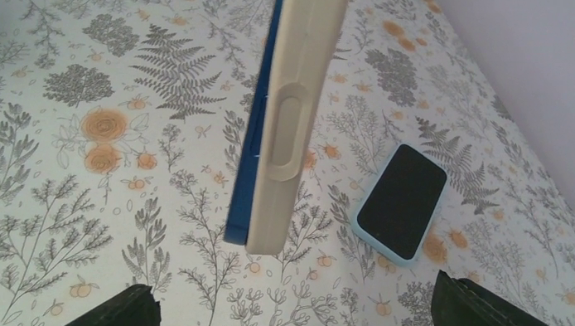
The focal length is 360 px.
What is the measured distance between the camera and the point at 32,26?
15.84 inches

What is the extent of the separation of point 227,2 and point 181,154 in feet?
0.925

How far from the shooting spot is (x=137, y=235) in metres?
0.303

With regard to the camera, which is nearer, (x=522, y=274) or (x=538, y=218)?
(x=522, y=274)

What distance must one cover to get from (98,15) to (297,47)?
461mm

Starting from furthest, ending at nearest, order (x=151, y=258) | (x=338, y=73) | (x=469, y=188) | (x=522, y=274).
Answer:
(x=338, y=73), (x=469, y=188), (x=522, y=274), (x=151, y=258)

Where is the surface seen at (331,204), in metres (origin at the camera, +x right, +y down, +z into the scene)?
(0.047, 0.044, 0.374)

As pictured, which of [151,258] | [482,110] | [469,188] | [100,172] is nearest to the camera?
[151,258]

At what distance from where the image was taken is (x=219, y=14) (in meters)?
0.505

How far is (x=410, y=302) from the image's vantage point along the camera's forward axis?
0.335m

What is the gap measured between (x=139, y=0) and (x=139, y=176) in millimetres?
271

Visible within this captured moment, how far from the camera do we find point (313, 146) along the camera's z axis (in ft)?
1.359

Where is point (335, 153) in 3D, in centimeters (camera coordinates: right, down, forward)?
(5.6, -1.0, 41.7)

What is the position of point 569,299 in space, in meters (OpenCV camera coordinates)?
(0.322, 0.155, 0.388)

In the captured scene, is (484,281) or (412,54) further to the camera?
(412,54)

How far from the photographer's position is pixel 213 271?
0.992ft

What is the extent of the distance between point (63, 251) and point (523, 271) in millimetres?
462

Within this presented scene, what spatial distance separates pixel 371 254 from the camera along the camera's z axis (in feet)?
1.159

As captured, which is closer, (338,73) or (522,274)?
(522,274)

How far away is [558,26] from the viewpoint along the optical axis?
509 millimetres

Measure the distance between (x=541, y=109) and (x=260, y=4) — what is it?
457 mm

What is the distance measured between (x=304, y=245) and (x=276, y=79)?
0.921ft

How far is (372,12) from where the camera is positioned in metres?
0.627
